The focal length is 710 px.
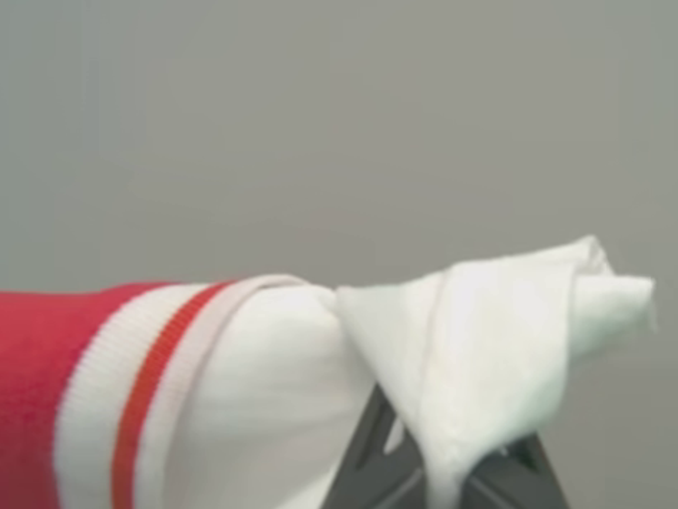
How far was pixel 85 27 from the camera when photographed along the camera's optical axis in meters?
0.41

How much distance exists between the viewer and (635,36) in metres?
0.35

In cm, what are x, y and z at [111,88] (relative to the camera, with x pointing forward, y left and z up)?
(41.8, 12.6, 9.3)

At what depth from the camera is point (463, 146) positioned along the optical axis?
0.40 meters

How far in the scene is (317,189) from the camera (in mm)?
421

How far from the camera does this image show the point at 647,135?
37.1cm

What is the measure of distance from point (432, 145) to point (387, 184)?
0.04 m

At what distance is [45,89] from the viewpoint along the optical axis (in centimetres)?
42.6

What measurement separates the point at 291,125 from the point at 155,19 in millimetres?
89

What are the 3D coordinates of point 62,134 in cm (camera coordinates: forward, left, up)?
(43.6, 16.0, 6.9)

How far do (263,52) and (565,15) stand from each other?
161mm

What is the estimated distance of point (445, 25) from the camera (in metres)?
0.37

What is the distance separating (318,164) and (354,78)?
2.14 inches

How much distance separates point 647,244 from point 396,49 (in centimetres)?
18.4

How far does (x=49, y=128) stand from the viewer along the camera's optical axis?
0.43 m

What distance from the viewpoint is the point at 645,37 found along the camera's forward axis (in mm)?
346

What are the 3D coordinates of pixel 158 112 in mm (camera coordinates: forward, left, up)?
(419, 101, 80)
